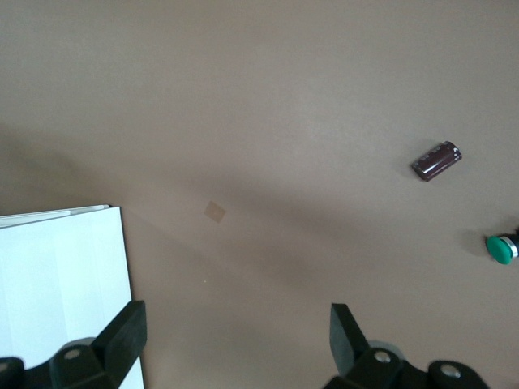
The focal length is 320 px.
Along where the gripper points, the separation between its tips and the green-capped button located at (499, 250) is 23.1 centimetres.
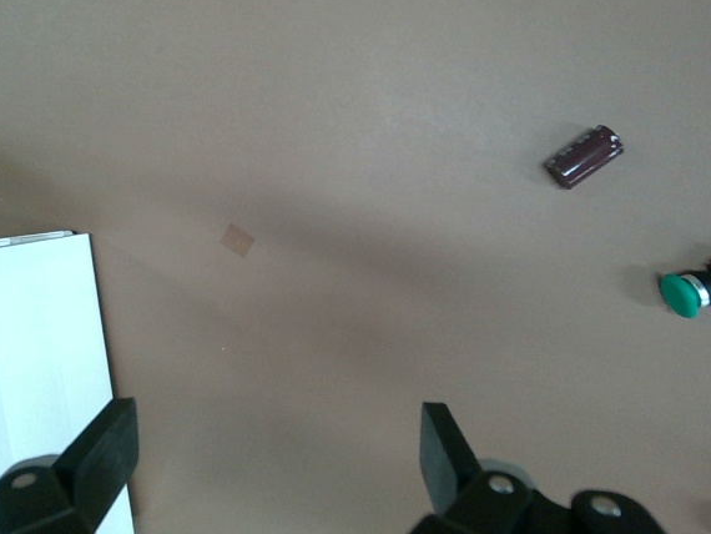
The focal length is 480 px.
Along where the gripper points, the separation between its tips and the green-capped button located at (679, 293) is 23.0 centimetres.
